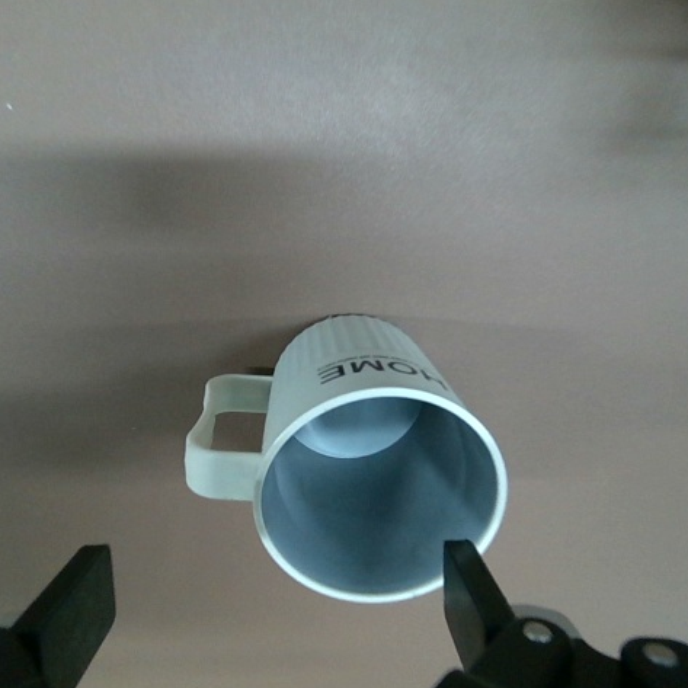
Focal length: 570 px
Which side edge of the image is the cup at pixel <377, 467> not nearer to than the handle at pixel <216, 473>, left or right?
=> left
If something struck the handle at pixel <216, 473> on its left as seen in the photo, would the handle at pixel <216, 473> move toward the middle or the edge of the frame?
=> the middle
